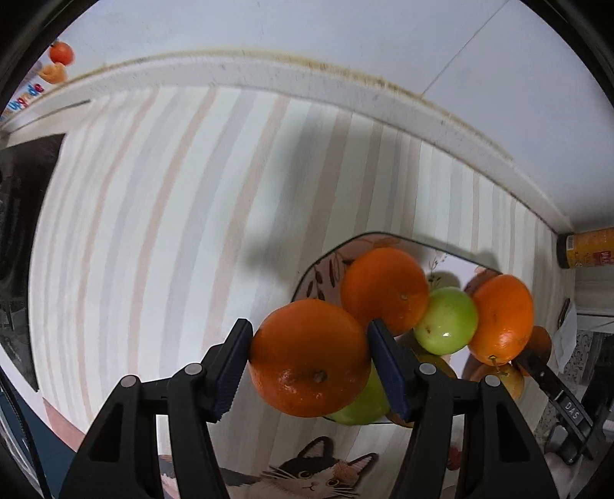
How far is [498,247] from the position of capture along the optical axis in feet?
0.729

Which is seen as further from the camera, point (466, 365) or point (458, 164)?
point (458, 164)

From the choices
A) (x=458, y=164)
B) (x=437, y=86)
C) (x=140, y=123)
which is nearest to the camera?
(x=437, y=86)

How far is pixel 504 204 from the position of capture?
0.752ft

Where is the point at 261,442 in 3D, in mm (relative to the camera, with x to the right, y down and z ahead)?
(-46, 176, 175)

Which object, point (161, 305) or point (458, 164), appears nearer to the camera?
point (161, 305)

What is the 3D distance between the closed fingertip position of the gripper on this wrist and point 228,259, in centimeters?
9.1

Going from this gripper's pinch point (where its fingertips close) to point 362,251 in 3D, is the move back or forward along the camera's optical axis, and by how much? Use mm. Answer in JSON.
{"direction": "forward", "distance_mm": 42}

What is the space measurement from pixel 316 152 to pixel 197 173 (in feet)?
0.359

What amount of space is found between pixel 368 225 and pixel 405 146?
102mm

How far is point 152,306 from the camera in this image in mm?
171

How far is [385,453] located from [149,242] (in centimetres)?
32.6

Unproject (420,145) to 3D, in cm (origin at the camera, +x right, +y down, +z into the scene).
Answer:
(12.1, -12.6, 21.4)

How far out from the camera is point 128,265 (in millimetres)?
169

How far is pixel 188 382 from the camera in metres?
0.062

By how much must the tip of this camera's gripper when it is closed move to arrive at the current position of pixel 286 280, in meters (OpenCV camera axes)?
(-0.017, -0.019, 0.058)

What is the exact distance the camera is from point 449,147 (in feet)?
0.685

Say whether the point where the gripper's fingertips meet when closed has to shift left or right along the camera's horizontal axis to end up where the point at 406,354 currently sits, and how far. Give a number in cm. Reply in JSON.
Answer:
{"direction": "right", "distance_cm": 3.8}

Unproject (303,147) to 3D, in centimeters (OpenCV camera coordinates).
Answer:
(-0.4, -10.2, 19.7)

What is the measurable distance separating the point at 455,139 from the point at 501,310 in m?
0.180

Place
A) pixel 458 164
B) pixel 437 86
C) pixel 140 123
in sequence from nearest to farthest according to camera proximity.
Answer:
1. pixel 437 86
2. pixel 140 123
3. pixel 458 164

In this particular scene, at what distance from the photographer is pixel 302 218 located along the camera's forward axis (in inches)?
7.59

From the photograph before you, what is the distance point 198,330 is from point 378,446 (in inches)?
8.74

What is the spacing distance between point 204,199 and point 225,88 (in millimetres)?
131

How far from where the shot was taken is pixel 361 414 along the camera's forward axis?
127 mm

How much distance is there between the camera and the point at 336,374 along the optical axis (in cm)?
8.7
